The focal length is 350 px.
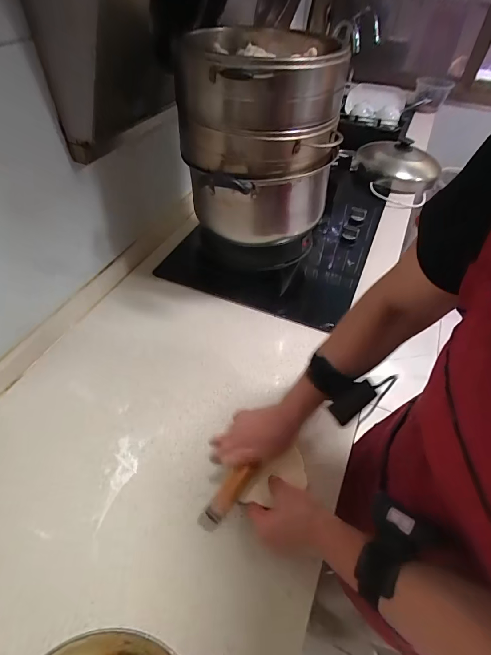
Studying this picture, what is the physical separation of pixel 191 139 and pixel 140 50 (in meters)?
0.297

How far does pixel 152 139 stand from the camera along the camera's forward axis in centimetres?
69.3

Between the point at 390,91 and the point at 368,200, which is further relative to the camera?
the point at 390,91

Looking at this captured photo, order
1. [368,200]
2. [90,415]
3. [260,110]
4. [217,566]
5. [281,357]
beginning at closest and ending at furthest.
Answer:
[217,566]
[260,110]
[90,415]
[281,357]
[368,200]

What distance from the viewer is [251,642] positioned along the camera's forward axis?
1.321 feet

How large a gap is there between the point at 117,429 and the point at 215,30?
0.701 metres

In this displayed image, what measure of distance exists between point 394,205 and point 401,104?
86.1 centimetres

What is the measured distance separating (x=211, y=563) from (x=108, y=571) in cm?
12.9

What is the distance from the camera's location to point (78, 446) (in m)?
0.549

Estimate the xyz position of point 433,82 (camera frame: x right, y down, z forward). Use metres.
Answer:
(0.819, -1.067, 1.529)

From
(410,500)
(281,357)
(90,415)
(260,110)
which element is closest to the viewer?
(410,500)

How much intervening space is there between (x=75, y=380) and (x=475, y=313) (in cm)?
61.0

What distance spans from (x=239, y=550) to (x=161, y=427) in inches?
8.36

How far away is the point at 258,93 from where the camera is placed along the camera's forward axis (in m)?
0.479

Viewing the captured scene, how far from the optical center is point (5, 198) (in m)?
0.568

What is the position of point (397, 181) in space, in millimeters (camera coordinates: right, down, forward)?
(471, -451, 1086)

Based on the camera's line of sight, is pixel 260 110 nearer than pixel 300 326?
Yes

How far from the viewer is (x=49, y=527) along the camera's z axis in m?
0.473

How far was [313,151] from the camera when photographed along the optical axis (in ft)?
1.810

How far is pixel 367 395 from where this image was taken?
0.461 metres

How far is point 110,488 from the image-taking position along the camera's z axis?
500 mm

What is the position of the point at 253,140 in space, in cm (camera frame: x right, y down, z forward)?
(1.2, -28.2, 53.0)

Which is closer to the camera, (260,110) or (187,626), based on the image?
(187,626)
